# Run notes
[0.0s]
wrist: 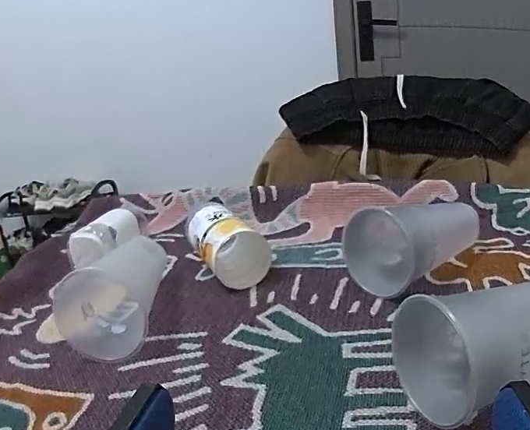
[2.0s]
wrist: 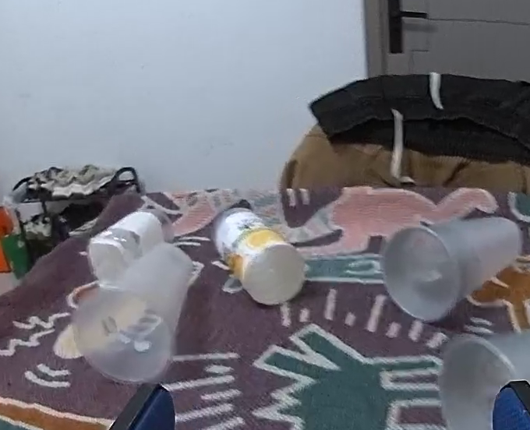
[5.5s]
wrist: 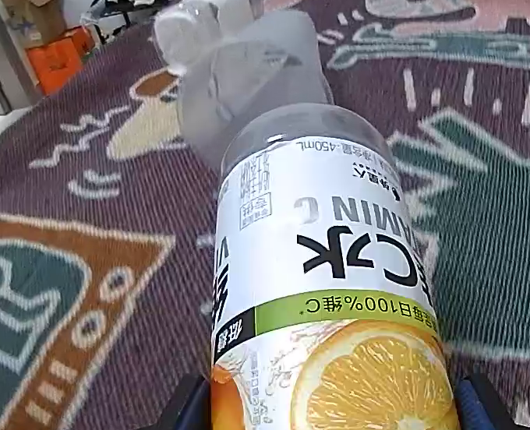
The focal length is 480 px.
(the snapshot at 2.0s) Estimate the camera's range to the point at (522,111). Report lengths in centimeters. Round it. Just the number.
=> 68
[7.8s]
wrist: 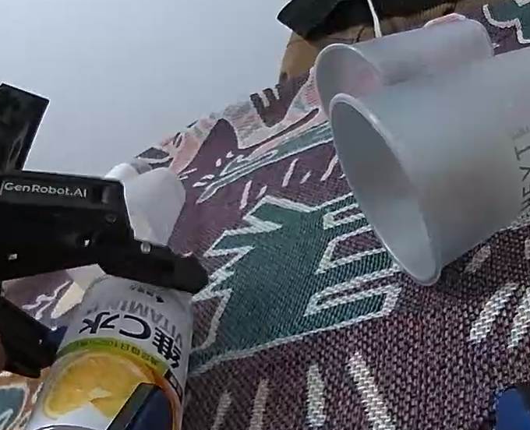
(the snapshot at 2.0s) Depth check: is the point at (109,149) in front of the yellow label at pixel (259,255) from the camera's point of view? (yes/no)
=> no
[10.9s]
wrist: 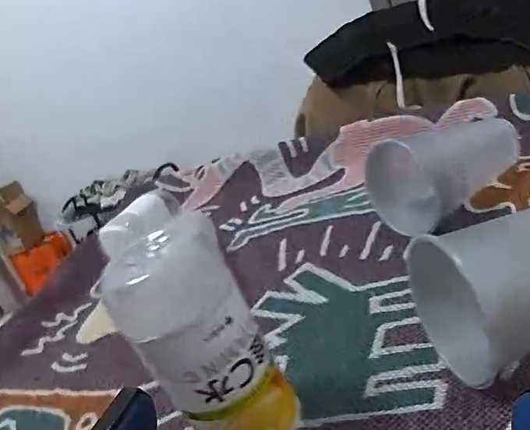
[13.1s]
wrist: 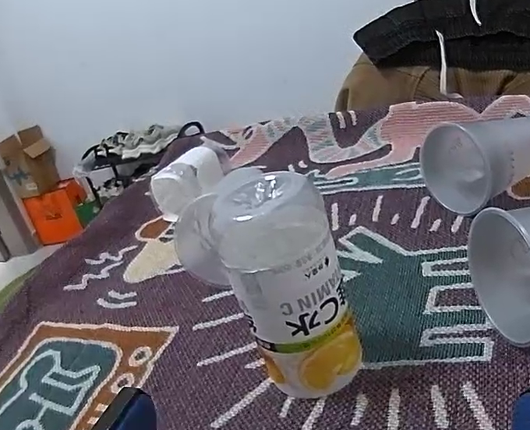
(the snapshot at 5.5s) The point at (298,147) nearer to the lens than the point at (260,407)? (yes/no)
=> no
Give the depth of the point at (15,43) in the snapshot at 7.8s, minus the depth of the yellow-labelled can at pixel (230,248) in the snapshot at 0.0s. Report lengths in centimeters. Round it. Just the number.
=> 159
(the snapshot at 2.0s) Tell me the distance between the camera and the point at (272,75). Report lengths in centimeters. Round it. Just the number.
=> 181
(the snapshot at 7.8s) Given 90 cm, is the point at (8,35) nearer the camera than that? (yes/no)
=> no
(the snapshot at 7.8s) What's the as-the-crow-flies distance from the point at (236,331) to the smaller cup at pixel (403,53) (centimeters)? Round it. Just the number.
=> 22
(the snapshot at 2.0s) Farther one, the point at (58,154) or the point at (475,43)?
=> point at (58,154)
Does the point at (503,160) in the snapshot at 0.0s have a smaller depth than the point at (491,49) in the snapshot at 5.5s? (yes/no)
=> no
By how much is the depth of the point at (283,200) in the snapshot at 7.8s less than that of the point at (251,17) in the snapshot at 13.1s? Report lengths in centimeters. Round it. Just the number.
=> 149
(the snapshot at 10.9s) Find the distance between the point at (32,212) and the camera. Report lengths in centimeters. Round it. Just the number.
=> 253
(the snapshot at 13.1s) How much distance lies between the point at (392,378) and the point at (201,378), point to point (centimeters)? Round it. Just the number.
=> 13
